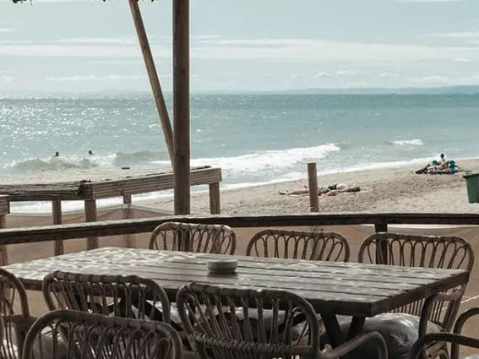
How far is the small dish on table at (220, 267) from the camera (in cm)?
421.9
